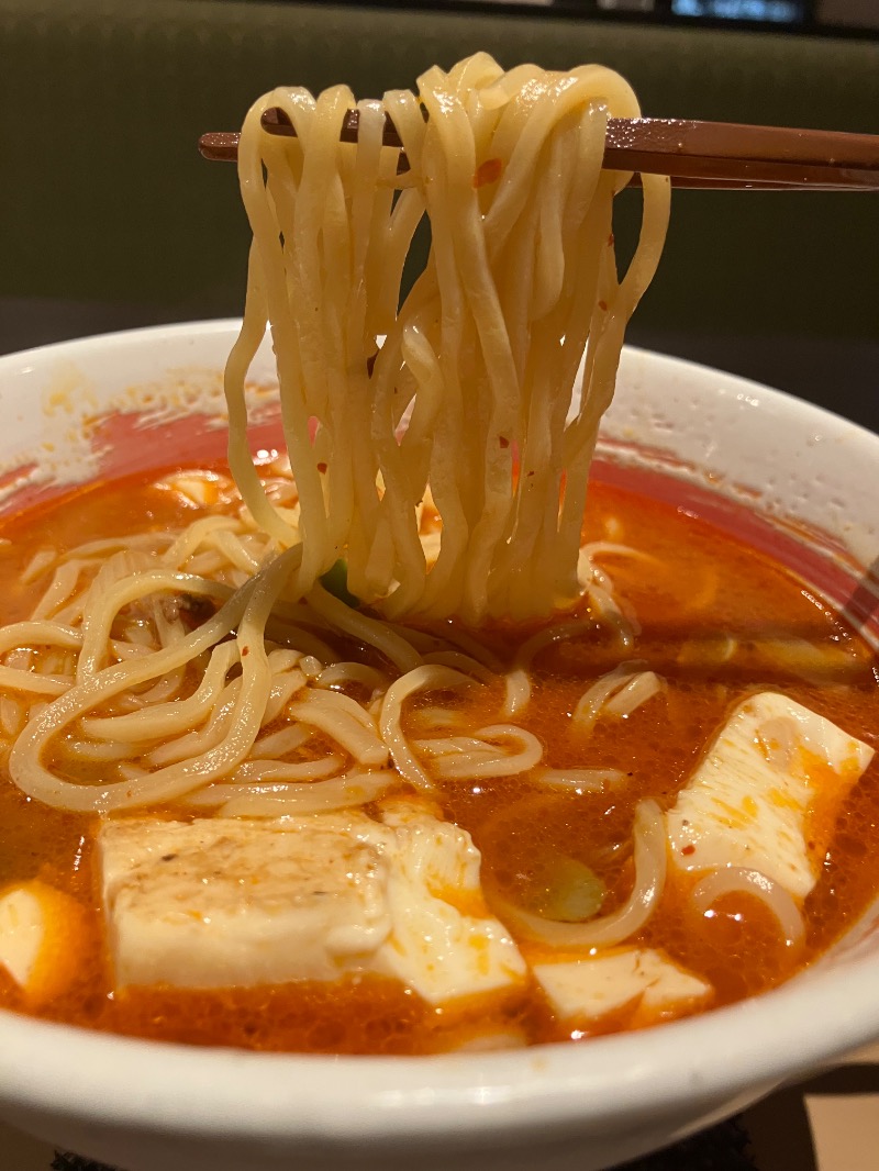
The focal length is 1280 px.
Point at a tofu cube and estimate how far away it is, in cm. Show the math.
Location: (302, 903)
Edges: (106, 892), (503, 927)
Size in the image = √((503 − 106)² + (927 − 892)²) = 399 px
Actual size ≈ 5.4 cm
Distance = focal length × actual size ÷ size in the image = 1280 × 5.4 ÷ 399 = 17.3 cm
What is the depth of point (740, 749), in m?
0.208
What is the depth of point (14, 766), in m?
0.198
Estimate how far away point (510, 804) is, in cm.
20.2
